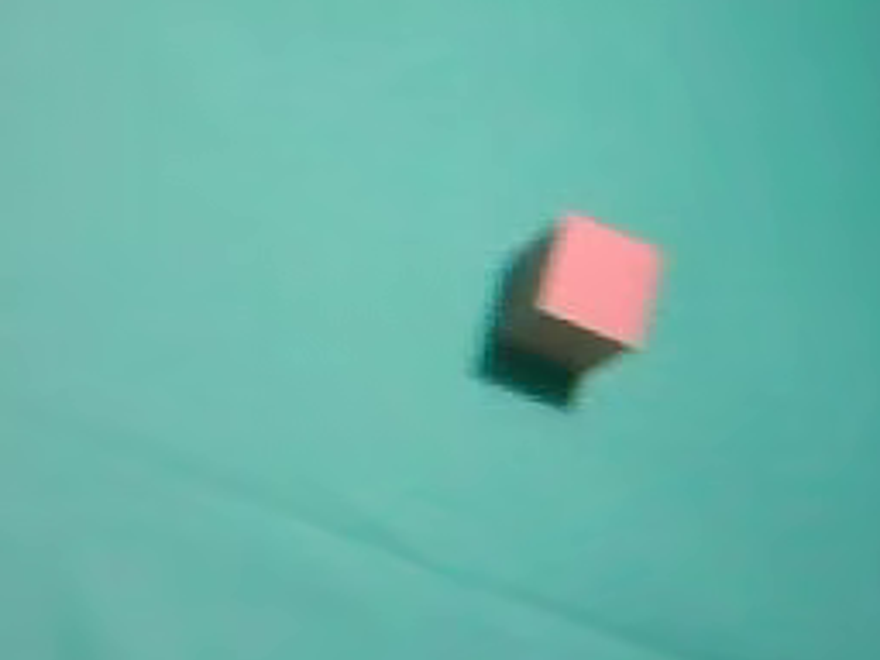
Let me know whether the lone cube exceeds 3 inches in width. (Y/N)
N.
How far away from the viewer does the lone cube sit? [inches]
17.6
